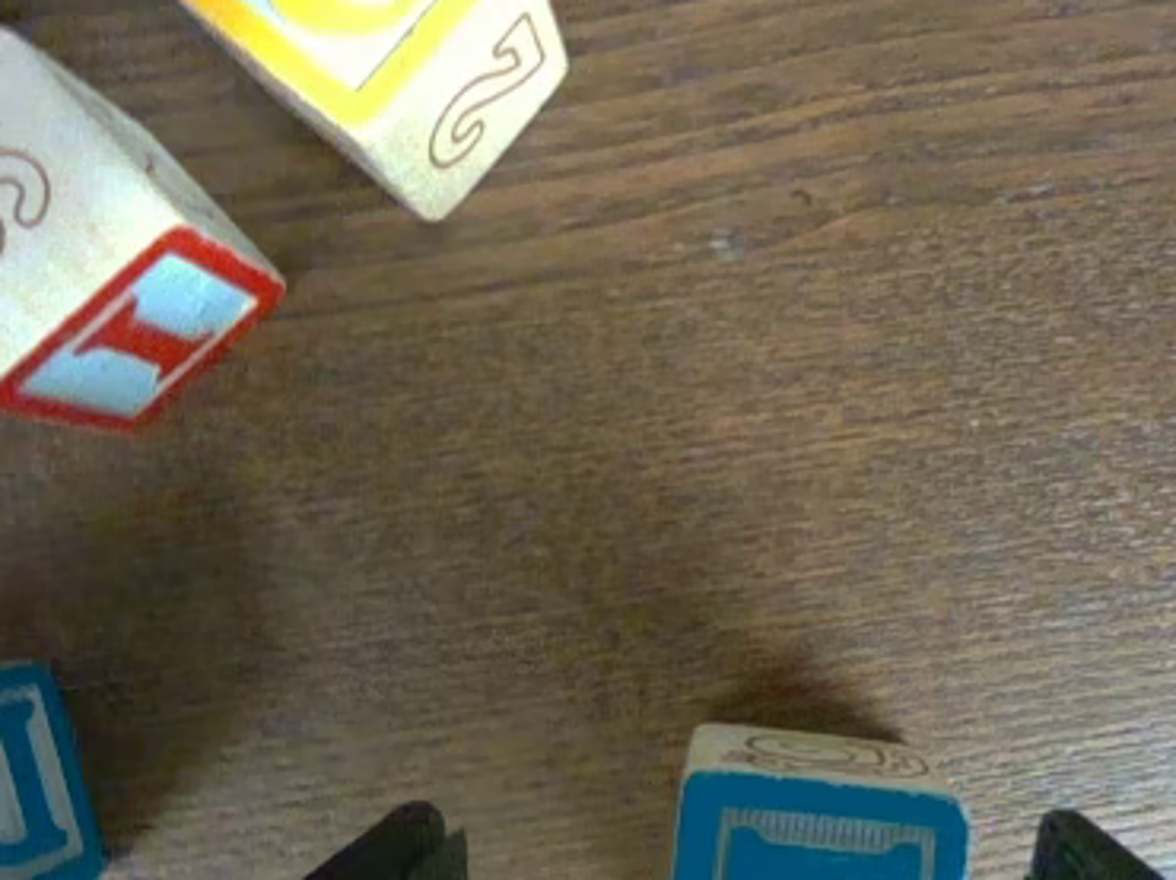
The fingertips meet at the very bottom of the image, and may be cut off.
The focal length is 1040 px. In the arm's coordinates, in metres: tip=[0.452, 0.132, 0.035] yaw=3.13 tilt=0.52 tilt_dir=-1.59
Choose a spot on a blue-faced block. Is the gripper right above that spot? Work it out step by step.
Blue-faced block: at (824, 824)
Spot straight below the gripper: (732, 838)
Offset right in the image: about 0.009 m
Offset up in the image: about 0.001 m
Image right, in the arm's axes = (cos(yaw), sin(yaw)) = (cos(3.13), sin(3.13)) = (-1.000, 0.012)
Image up, in the arm's axes = (-sin(yaw), cos(yaw)) = (-0.012, -1.000)
Move = offset right * image right + offset up * image up = 0.009 * (-1.000, 0.012) + 0.001 * (-0.012, -1.000) = (-0.009, -0.001) m
New position = tip + move = (0.452, 0.132) + (-0.009, -0.001) = (0.443, 0.131) m
Distance to move = sqrt((-0.009)^2 + (-0.001)^2) = 0.009 m
Lined up (within 0.02 m)? 0.009 < 0.02, so yes
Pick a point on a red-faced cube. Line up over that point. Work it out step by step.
Red-faced cube: at (4, 204)
Spot straight below the gripper: (732, 838)
Offset right in the image: about -0.079 m
Offset up in the image: about 0.064 m
Image right, in the arm's axes = (cos(yaw), sin(yaw)) = (cos(3.13), sin(3.13)) = (-1.000, 0.012)
Image up, in the arm's axes = (-sin(yaw), cos(yaw)) = (-0.012, -1.000)
Move = offset right * image right + offset up * image up = -0.079 * (-1.000, 0.012) + 0.064 * (-0.012, -1.000) = (0.078, -0.065) m
New position = tip + move = (0.452, 0.132) + (0.078, -0.065) = (0.530, 0.067) m
Distance to move = sqrt(0.078^2 + (-0.065)^2) = 0.102 m
Already lined up (within 0.02 m)? 0.102 >= 0.02, so no
